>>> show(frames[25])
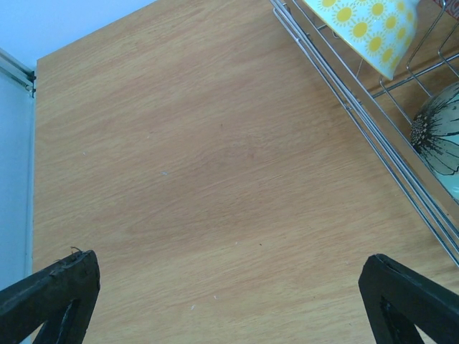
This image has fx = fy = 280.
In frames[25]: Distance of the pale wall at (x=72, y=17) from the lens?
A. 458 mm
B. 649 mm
A.
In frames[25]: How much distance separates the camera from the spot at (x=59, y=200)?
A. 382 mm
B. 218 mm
A.
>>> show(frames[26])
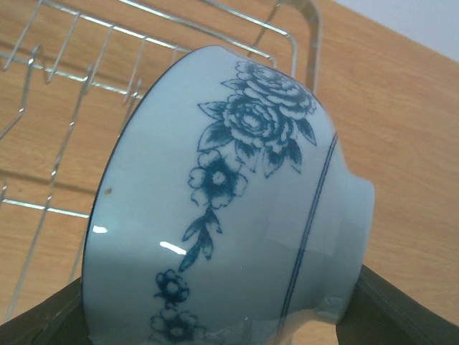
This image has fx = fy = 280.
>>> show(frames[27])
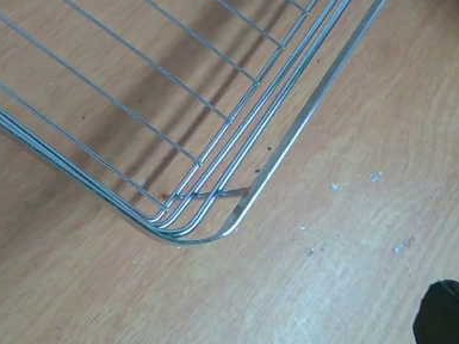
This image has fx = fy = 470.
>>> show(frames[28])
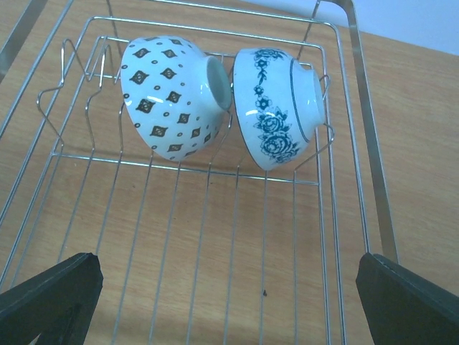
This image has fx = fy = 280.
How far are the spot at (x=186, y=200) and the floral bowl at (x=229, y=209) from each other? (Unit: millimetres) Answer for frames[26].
10 mm.
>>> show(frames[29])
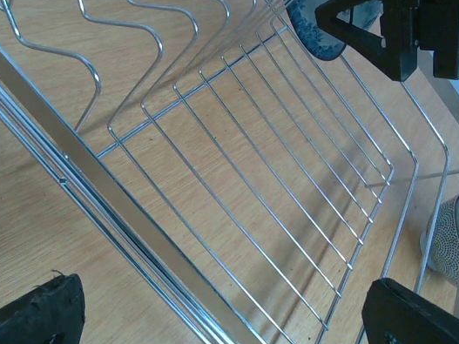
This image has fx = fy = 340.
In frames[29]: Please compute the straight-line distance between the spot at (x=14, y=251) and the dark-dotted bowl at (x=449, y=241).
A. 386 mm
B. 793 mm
A.
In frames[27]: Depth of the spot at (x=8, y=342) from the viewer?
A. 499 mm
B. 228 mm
B.
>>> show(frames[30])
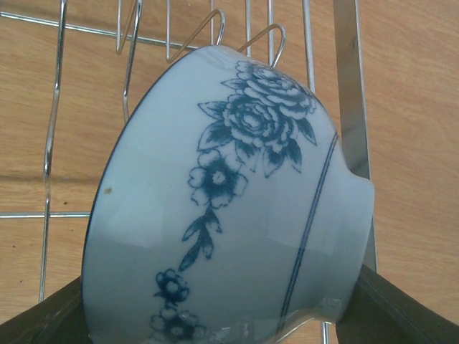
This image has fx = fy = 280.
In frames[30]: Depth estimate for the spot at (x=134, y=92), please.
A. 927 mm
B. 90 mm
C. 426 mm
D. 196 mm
D.
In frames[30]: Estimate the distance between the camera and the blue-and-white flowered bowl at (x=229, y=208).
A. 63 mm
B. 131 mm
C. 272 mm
A.
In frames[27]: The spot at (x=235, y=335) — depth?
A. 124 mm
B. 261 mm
B.
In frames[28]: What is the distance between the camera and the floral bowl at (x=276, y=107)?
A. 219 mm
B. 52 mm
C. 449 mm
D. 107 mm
A.
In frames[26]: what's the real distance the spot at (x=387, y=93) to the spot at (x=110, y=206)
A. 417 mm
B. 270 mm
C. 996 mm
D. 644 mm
A.
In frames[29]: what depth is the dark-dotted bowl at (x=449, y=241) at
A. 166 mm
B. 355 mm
B.
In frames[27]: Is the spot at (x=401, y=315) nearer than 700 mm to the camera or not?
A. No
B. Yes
B.
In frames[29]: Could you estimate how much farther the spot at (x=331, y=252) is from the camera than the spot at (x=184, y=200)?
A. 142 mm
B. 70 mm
B.
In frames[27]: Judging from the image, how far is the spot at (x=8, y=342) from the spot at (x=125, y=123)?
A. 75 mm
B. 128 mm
B.
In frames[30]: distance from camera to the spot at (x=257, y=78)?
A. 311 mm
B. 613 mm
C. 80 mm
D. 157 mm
C.
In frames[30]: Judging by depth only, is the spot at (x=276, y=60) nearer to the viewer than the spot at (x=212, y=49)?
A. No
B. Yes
A.
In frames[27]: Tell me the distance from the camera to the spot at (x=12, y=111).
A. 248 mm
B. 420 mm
A.
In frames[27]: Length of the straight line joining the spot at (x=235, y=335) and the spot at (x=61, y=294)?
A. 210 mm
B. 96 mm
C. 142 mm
B.
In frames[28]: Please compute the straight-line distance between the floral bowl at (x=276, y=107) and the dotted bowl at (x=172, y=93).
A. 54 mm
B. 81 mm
B.
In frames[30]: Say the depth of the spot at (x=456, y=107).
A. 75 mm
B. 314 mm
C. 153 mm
B.
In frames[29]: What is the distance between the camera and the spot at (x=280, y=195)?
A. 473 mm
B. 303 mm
B.
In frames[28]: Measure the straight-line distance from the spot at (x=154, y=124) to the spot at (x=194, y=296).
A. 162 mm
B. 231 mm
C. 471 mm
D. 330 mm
A.
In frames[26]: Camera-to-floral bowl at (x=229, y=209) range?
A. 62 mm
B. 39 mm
A.
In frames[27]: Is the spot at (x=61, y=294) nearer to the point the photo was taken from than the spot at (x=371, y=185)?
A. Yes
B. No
A.
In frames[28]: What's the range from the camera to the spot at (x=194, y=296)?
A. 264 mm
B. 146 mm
A.
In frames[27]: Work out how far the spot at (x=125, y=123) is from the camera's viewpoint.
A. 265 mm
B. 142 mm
A.
